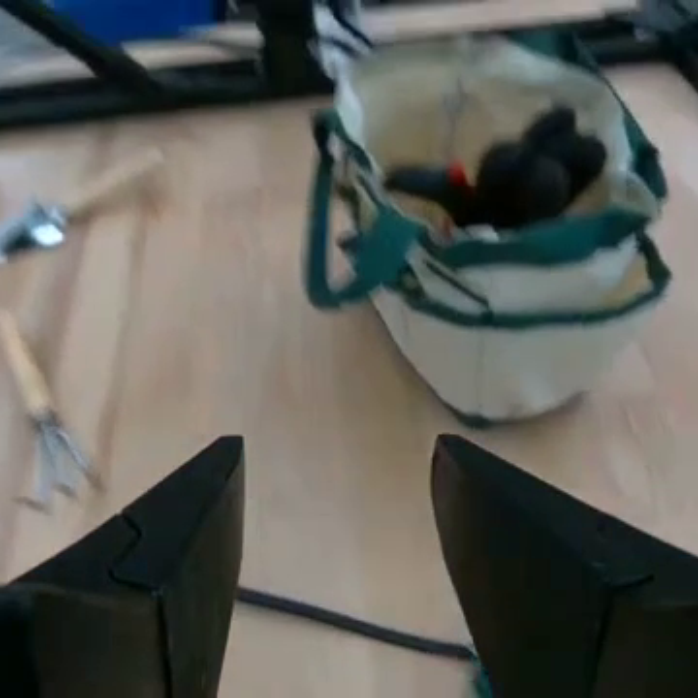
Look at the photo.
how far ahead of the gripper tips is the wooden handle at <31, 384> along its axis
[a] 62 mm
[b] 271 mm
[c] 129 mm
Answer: b
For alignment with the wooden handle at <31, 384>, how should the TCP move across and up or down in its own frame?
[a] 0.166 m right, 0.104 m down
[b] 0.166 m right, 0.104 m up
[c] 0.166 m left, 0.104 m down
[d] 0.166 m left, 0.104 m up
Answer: c
